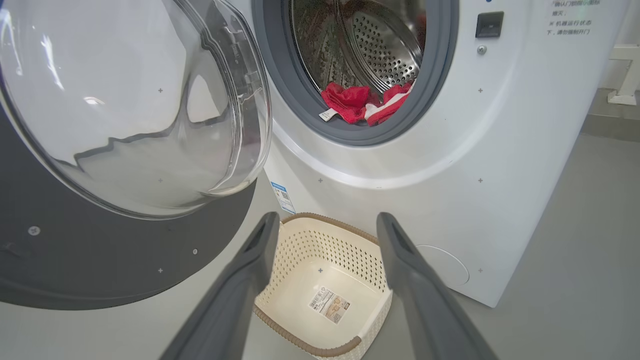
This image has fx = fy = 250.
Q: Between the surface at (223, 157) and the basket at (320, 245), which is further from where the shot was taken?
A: basket at (320, 245)
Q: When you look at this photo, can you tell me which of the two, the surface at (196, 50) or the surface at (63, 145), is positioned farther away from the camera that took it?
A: surface at (196, 50)
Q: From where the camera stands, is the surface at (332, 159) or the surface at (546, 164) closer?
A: surface at (546, 164)
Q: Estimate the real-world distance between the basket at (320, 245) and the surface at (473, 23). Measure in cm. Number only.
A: 47.9
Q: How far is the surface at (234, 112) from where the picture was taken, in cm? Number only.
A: 31.9
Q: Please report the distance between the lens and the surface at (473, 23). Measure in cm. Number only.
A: 22.8
